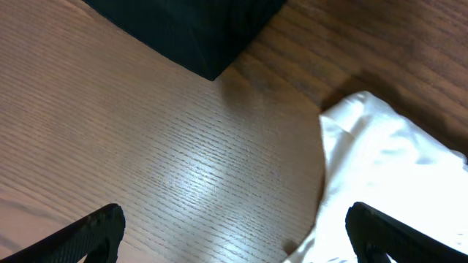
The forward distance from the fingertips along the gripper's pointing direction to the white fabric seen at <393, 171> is 8.1 cm.
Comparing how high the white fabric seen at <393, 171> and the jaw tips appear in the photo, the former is higher.
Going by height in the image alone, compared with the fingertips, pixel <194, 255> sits lower.
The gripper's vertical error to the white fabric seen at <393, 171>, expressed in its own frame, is 3.6 cm down.
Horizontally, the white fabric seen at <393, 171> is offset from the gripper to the right.
